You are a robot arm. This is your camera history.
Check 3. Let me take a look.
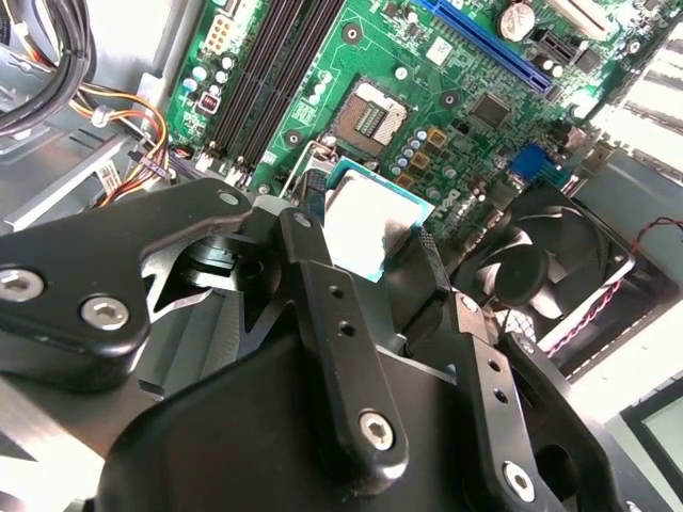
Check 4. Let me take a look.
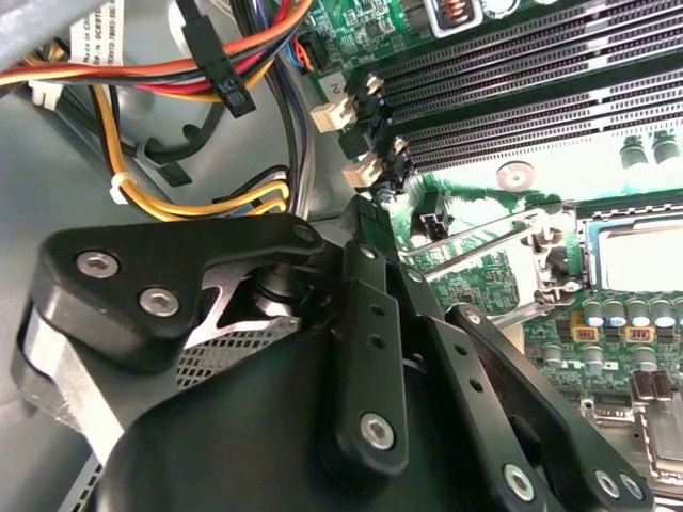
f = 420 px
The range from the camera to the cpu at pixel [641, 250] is 13.2 cm.
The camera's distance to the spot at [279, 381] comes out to 7.2 cm.
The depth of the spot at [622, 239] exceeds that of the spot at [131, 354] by 6.2 cm.
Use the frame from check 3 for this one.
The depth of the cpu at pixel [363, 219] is 14.5 cm.
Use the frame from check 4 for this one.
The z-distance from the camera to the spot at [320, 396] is 7.3 cm.
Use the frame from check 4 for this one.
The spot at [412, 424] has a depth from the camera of 7.7 cm.
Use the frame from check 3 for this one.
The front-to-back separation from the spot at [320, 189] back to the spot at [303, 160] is 15.3 cm.
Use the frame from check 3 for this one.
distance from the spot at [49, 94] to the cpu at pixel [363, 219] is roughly 18.2 cm
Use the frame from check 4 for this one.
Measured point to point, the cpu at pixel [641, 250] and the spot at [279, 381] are 12.4 cm apart.
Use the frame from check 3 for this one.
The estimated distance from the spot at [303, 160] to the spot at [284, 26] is 8.4 cm.
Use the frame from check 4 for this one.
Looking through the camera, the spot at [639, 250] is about 13.2 cm away.
